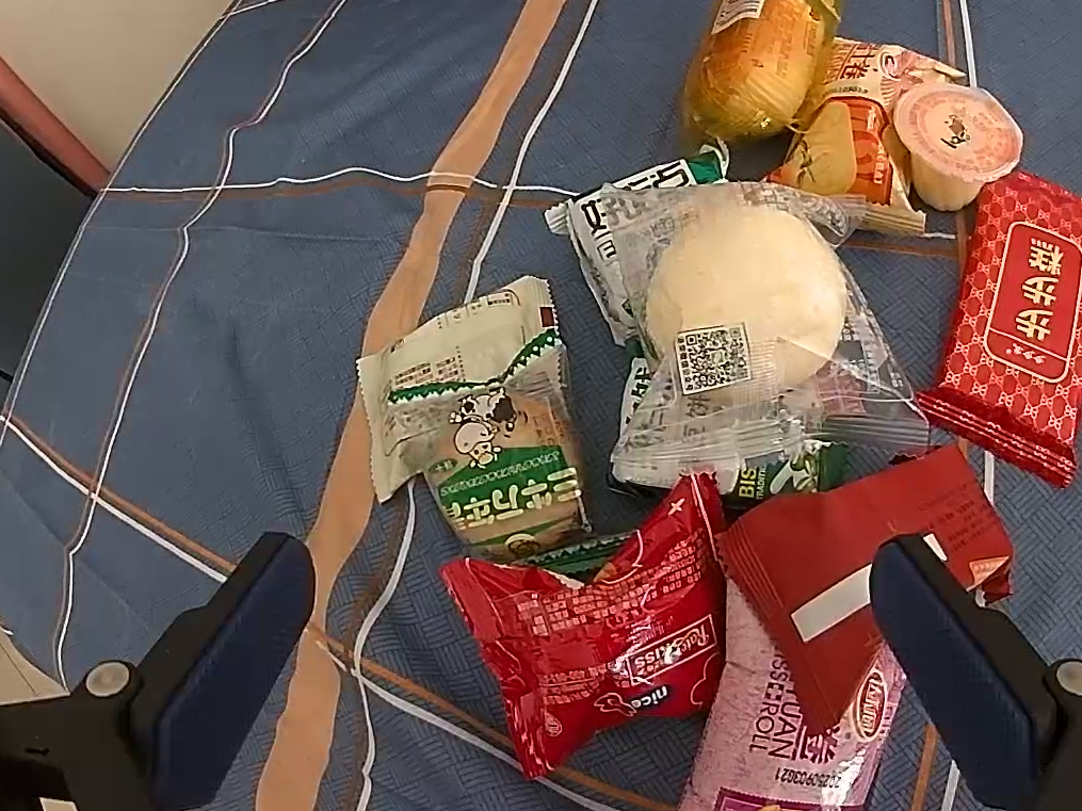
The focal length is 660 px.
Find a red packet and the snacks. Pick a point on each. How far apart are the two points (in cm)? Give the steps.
Red packet: pixel (604, 653), depth ≈ 15.6 cm
Snacks: pixel (743, 366), depth ≈ 15.4 cm
Difference across the image ≈ 8.1 cm
Depth difference = 15.6 - 15.4 = 0.2 cm
Distance = sqrt(difference across the image^2 + depth difference^2) = sqrt(8.1^2 + 0.2^2) = 8.1 cm
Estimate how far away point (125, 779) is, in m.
0.044
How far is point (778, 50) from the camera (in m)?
0.221
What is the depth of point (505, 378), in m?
0.209
